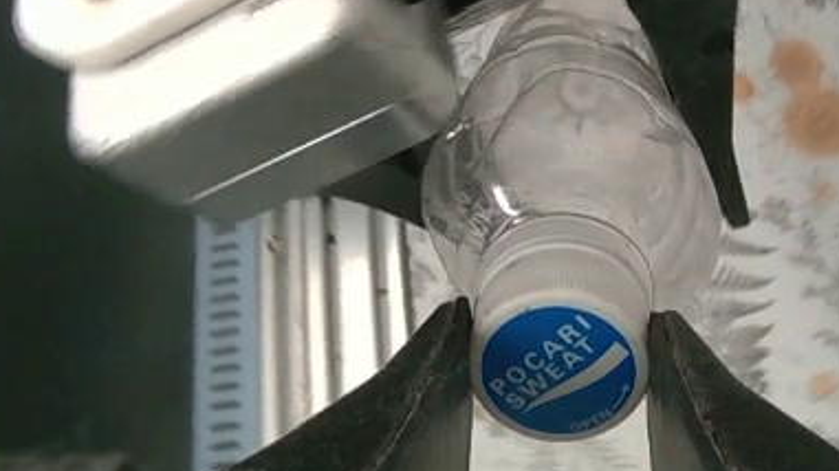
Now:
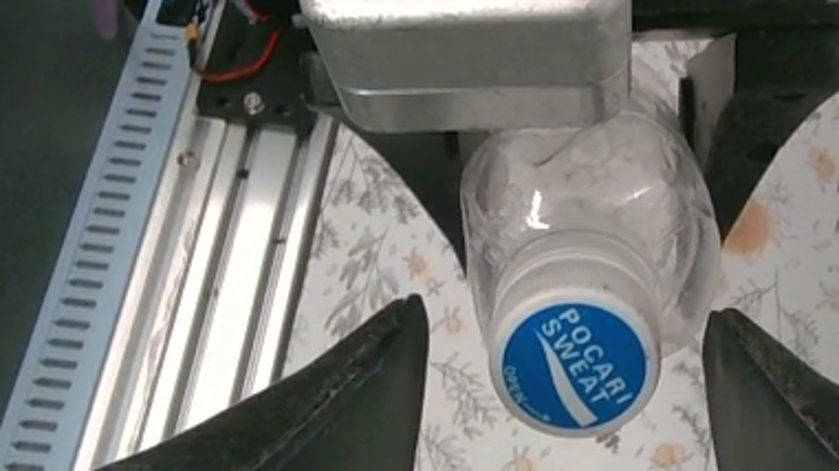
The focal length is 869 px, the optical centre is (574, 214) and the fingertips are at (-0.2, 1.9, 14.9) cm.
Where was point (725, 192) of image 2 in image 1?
[701, 99]
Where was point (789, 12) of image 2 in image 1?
out of view
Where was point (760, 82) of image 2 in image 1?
out of view
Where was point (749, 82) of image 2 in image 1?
out of view
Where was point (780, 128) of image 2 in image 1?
[720, 17]
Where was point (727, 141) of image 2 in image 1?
[672, 51]
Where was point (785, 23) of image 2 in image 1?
out of view
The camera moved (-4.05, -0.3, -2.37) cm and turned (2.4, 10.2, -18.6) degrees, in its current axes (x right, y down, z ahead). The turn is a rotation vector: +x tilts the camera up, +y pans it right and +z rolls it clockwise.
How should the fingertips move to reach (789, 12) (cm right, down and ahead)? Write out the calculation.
Same point in image 1: out of view, so can't triangulate
Depth ~ 16.2 cm
Right of the camera = (x - centre x) * depth / focal length = (789 - 574) * 16.2 / 869 = 4.0 cm
Down from the camera = (y - centre y) * depth / focal length = (12 - 214) * 16.2 / 869 = -3.8 cm
From the fingertips = (right, down, depth) - fingertips = (4.0, -3.8, 16.2) - (-0.2, 1.9, 14.9) = (4.2, -5.7, 1.3) cm
If I closed now, would that point be between the fingertips? no
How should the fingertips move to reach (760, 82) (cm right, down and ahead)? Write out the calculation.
Same point in image 1: out of view, so can't triangulate
Depth ~ 16.7 cm
Right of the camera = (x - centre x) * depth / focal length = (760 - 574) * 16.7 / 869 = 3.6 cm
Down from the camera = (y - centre y) * depth / focal length = (82 - 214) * 16.7 / 869 = -2.5 cm
From the fingertips = (right, down, depth) - fingertips = (3.6, -2.5, 16.7) - (-0.2, 1.9, 14.9) = (3.8, -4.4, 1.8) cm
If I closed now, would that point be between the fingertips? no
